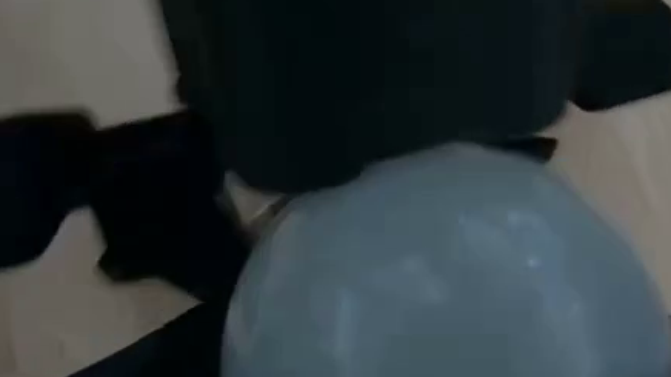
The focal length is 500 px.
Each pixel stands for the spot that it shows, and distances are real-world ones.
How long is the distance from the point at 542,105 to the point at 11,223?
0.092m

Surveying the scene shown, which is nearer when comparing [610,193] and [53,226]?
[53,226]

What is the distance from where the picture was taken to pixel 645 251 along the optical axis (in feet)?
0.682

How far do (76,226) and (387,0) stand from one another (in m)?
0.180

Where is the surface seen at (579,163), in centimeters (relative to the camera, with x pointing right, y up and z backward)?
(10.8, 1.1, -21.4)

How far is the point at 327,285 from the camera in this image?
6.3 centimetres

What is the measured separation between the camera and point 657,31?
117 millimetres

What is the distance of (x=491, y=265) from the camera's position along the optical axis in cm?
6.0

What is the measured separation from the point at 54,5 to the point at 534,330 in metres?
0.227

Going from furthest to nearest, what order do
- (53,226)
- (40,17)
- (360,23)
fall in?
(40,17)
(53,226)
(360,23)

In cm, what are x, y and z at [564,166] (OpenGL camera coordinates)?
(10.0, 0.9, -21.3)

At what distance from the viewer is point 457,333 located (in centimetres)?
6.0

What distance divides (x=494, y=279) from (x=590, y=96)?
7.7cm

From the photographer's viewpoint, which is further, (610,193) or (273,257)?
(610,193)

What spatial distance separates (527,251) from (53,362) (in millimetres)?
186

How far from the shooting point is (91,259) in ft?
0.638

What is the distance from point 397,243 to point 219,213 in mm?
59

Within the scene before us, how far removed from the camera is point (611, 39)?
0.115 metres

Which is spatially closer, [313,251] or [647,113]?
[313,251]

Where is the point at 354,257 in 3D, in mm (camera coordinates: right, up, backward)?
(3, -9, -63)

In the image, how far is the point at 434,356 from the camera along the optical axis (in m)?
0.060

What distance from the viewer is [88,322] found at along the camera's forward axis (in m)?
0.190

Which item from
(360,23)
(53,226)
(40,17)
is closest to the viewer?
(360,23)
